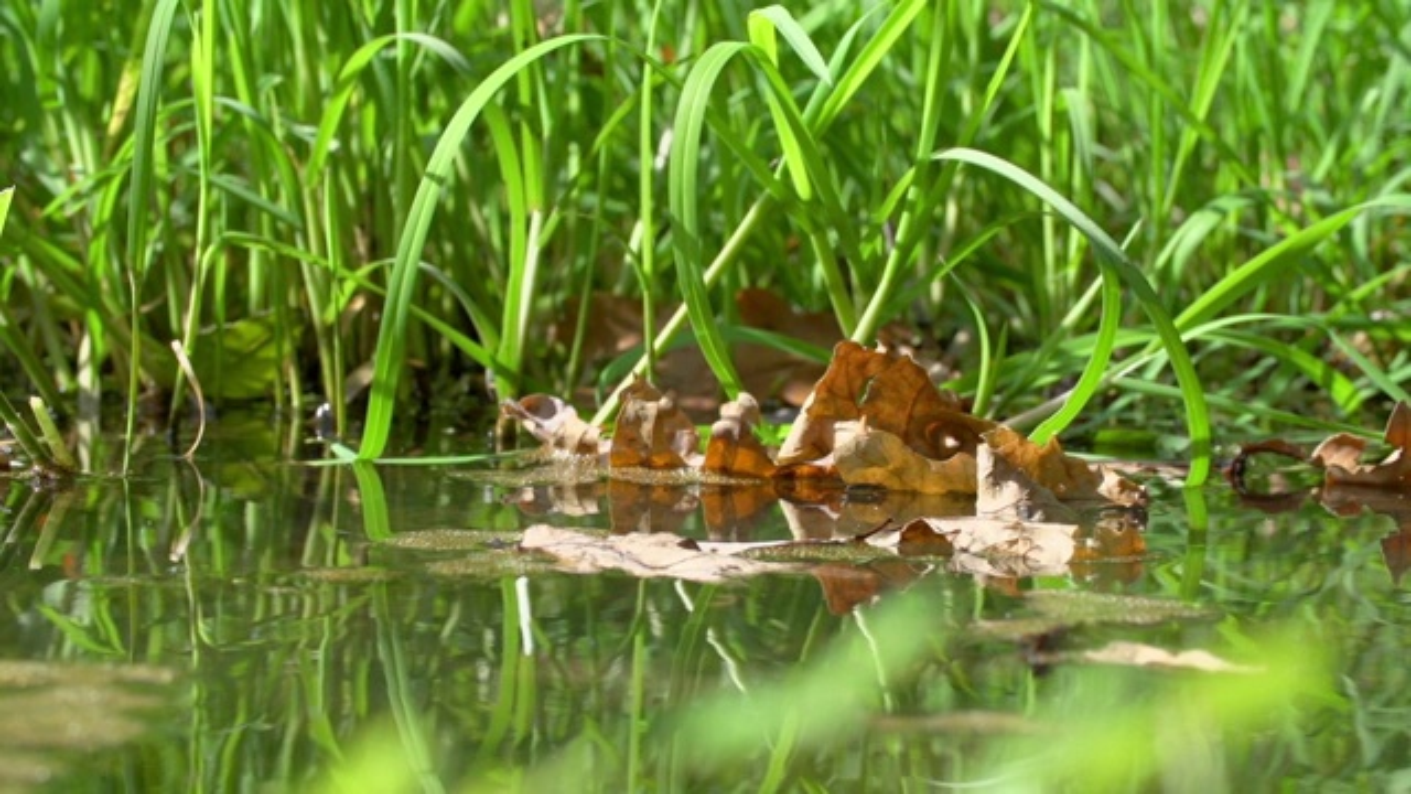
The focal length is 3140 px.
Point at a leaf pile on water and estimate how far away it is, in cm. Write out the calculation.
Location: (852, 457)
Opposite edges: (503, 409), (1143, 501)
Size in the image = √((1143 - 503)² + (501 - 409)²) = 647 px
Real size ≈ 21.6 cm
Distance = focal length · real size / size in the image = 3140 · 21.6 / 647 = 104.8 cm
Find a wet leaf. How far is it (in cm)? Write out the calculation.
Location: (642, 556)
Opposite edges: (521, 541), (792, 570)
Size in the image = √((792 - 521)² + (570 - 541)²) = 273 px
Real size ≈ 7.8 cm
Distance = focal length · real size / size in the image = 3140 · 7.8 / 273 = 89.7 cm
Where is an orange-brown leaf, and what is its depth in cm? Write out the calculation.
Location: (880, 406)
Opposite edges: (805, 404), (993, 424)
Size in the image = √((993 - 805)² + (424 - 404)²) = 189 px
Real size ≈ 6.4 cm
Distance = focal length · real size / size in the image = 3140 · 6.4 / 189 = 106.3 cm
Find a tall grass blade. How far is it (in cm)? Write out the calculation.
Location: (415, 241)
Opposite edges: (358, 453), (543, 43)
Size in the image = √((543 - 358)² + (453 - 43)²) = 450 px
Real size ≈ 14.9 cm
Distance = focal length · real size / size in the image = 3140 · 14.9 / 450 = 104.0 cm
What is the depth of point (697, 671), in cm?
77.2
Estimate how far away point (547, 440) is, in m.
1.12
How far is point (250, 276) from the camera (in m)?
1.33
